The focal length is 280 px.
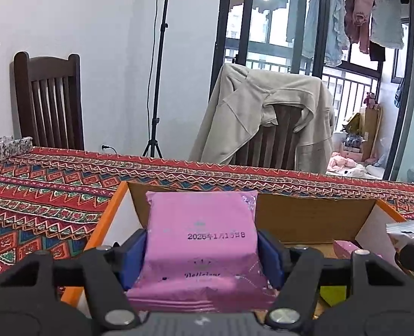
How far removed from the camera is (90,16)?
104.3 cm

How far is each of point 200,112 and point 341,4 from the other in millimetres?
1756

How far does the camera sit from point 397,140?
6.788 feet

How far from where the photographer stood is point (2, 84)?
576 millimetres

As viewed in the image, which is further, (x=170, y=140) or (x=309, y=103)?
(x=170, y=140)

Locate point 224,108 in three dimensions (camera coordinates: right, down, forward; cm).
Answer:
(6.9, -23.7, 110.0)

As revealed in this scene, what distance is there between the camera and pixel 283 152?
3.769ft

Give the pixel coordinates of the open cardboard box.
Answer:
[319,217]

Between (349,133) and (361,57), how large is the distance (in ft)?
3.593

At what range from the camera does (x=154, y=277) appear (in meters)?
0.125

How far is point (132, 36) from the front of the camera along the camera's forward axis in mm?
1592

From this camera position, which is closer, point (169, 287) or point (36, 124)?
point (169, 287)

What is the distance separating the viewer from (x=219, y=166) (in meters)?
0.584

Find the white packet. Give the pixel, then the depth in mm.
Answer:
(410,233), 171 mm

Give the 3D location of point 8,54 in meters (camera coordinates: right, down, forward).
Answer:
(-0.529, -0.304, 0.574)

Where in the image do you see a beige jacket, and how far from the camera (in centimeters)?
(262, 111), 109.8 centimeters

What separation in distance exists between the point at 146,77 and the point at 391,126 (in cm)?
295.3

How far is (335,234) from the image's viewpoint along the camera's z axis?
1.118ft

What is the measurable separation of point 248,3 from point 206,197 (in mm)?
1920

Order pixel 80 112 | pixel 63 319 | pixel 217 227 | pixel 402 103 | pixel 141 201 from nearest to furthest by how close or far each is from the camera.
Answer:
1. pixel 63 319
2. pixel 217 227
3. pixel 141 201
4. pixel 80 112
5. pixel 402 103

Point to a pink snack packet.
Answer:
(202,239)
